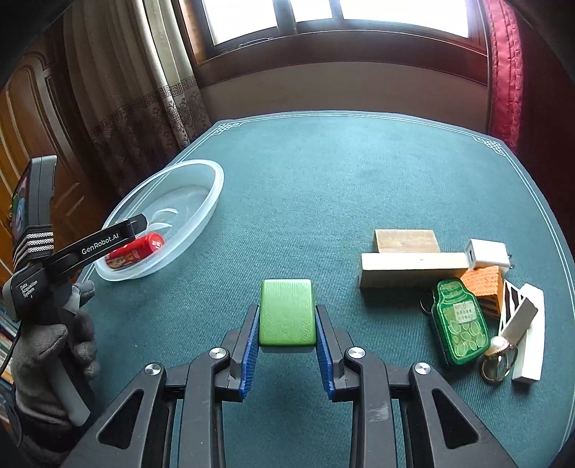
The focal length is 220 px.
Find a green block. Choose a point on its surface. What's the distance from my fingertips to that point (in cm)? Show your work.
Where the fingertips would meet: at (290, 313), depth ≈ 12.9 cm
Green block: at (286, 312), depth ≈ 11.1 cm
Forward = object depth − fingertip depth = 11.1 − 12.9 = -1.8 cm
Right of the fingertips ≈ -0.2 cm
Down from the fingertips ≈ -0.6 cm
Total distance = √(forward² + right² + down²) = √((-1.8)² + (-0.2)² + (-0.6)²) = 1.9 cm
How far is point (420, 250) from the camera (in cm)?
16.3
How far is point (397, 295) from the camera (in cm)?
16.0
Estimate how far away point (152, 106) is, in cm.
59.4
